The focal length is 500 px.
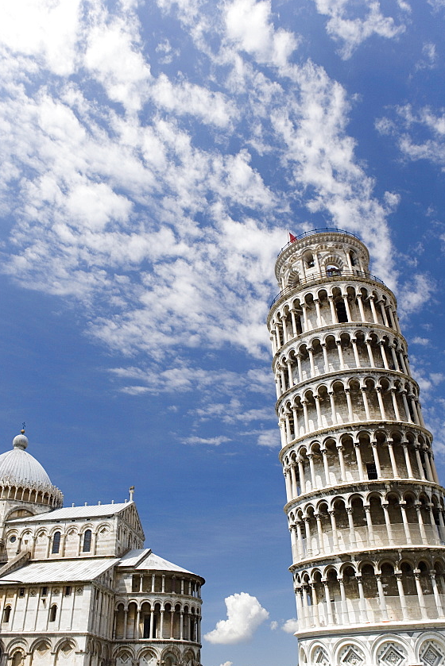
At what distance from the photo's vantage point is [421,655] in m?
25.2

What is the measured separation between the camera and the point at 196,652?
43729mm

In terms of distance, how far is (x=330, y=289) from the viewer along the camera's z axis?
37070mm

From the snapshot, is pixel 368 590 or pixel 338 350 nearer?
pixel 368 590

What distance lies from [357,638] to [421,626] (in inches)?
131

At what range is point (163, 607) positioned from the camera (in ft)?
139

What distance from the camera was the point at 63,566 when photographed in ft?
147

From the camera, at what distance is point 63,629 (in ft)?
122

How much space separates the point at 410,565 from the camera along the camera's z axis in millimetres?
27439

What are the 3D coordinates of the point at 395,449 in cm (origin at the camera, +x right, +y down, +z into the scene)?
(1089, 738, 3159)

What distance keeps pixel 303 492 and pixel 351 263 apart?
19644 mm

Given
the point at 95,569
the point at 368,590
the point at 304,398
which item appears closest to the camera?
the point at 368,590

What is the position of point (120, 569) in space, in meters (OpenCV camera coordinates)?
(-9.07, 21.05, 43.94)

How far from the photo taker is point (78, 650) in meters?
36.1

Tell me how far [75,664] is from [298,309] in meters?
30.8

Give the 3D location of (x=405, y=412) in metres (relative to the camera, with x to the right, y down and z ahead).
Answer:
(12.03, 5.24, 32.94)

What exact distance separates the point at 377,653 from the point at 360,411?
43.8 ft

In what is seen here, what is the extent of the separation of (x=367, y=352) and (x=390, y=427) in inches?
227

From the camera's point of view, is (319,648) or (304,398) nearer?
(319,648)

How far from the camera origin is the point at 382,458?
3115 centimetres

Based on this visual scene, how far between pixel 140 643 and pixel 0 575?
13.4 meters

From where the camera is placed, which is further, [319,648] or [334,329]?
[334,329]

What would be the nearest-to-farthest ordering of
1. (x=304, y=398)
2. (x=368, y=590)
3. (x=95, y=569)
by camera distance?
(x=368, y=590) < (x=304, y=398) < (x=95, y=569)
